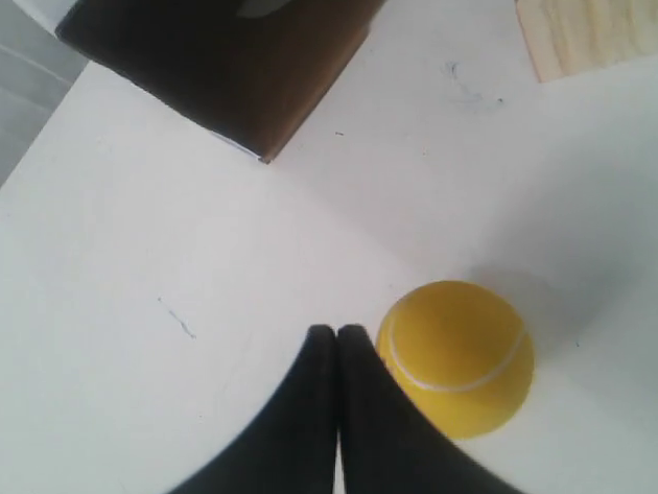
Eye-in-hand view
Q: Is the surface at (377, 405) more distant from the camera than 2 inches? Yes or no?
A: yes
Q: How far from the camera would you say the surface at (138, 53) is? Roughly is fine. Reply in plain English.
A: Somewhere near 9 inches.
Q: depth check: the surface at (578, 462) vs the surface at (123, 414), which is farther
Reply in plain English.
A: I think the surface at (123, 414).
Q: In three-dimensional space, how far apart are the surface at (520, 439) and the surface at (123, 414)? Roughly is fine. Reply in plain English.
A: It comes to 9 inches.
